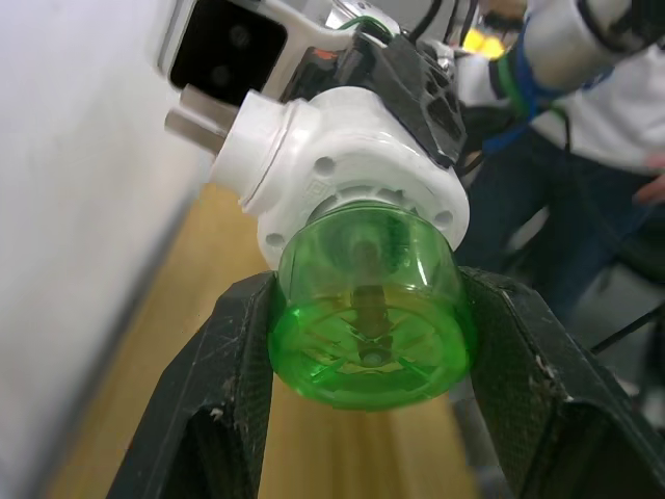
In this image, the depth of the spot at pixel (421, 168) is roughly 10.8 centimeters.
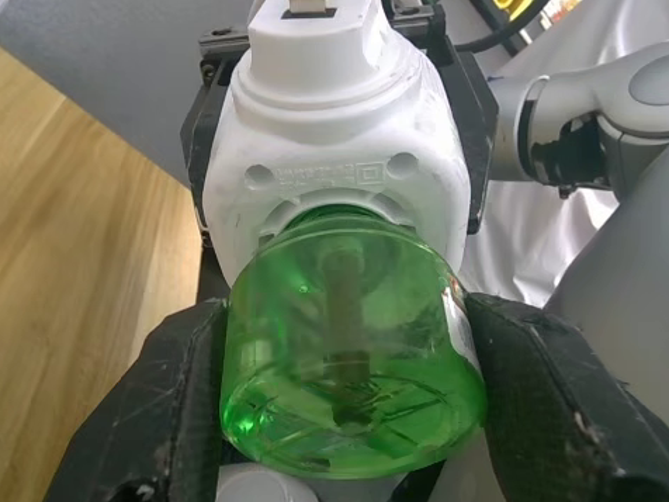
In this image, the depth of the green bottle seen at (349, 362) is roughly 7.8 centimeters.
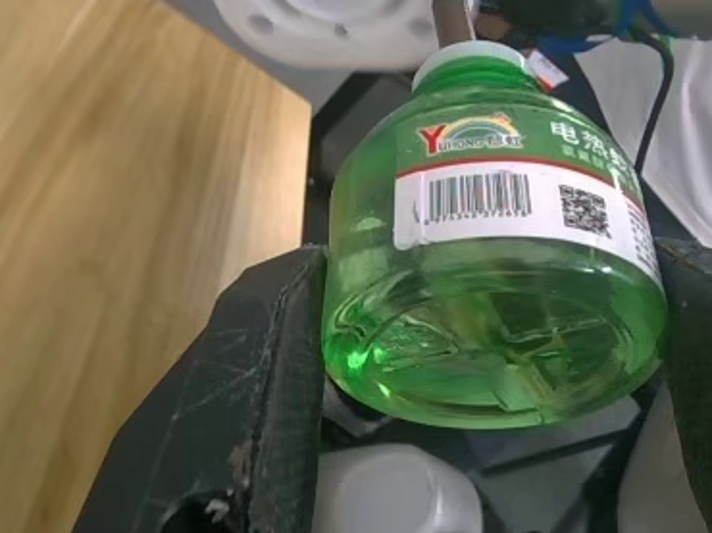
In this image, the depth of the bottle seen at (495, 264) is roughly 8.0 centimeters.
